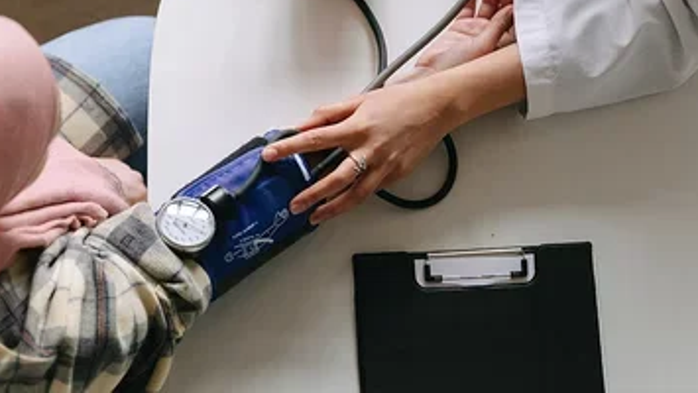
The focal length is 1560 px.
Query: What distance is the blue blood pressure cuff near (250,211) from the camera at? (Unit: metres) Format: JSON
Result: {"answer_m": 1.34}
Query: What is the distance between the camera and point (677,85)? (Unit: metres) Format: JSON
Result: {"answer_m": 1.44}
Query: Can you tell how far the gauge dial is from the camera? (Unit: metres) Format: JSON
Result: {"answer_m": 1.32}
